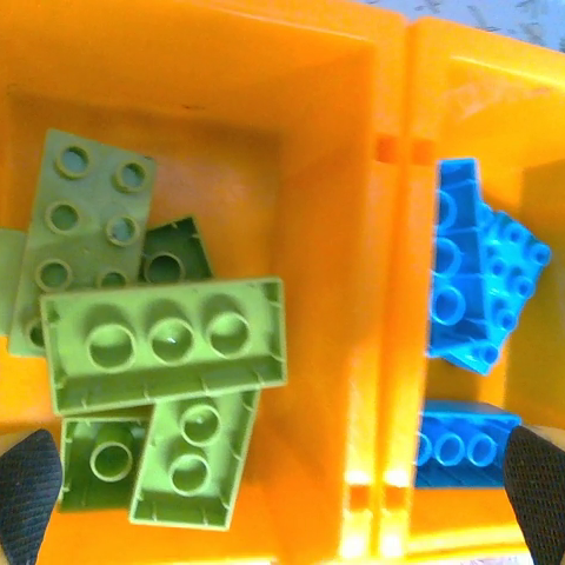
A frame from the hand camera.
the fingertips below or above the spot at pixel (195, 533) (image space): Above.
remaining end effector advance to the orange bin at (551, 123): 94 millimeters.
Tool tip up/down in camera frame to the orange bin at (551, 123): Up.
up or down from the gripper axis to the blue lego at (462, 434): Down.
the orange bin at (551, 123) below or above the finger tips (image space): Above.
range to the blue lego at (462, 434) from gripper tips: 126 millimeters.
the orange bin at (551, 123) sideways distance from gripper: Right by 93 millimeters.
